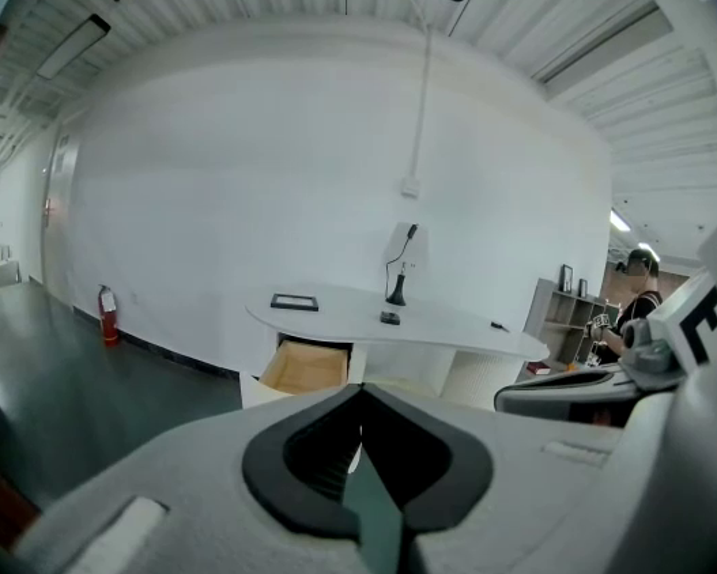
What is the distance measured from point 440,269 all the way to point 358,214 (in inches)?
21.50

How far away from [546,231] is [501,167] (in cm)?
54.5

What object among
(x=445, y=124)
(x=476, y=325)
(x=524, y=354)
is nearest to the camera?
(x=524, y=354)

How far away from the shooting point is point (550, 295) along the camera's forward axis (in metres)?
1.032

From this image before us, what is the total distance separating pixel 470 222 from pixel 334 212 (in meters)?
0.767

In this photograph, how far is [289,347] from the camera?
68.6 cm

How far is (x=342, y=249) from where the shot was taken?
106.9cm

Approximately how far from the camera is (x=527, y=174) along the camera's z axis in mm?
997

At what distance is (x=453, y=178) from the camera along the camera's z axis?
1.005m

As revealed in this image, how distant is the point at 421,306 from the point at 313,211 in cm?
73.5

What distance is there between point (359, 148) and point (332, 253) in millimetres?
585

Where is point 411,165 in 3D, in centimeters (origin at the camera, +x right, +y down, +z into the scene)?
(28.4, -65.9, 99.0)

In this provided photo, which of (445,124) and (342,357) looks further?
(445,124)

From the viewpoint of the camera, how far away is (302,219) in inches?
40.65

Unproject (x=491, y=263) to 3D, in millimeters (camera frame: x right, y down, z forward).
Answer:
(807, -144, 1105)

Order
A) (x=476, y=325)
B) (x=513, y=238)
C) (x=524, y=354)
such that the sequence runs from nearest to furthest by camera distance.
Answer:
(x=524, y=354)
(x=476, y=325)
(x=513, y=238)

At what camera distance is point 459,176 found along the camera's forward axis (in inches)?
39.48

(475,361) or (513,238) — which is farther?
(513,238)

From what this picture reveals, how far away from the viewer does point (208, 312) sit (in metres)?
1.113

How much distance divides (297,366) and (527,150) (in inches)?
71.18

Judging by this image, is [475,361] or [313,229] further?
[313,229]

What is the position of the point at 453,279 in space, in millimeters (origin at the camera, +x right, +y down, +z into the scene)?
(550, -43, 1118)

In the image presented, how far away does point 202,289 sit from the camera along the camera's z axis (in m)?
1.084
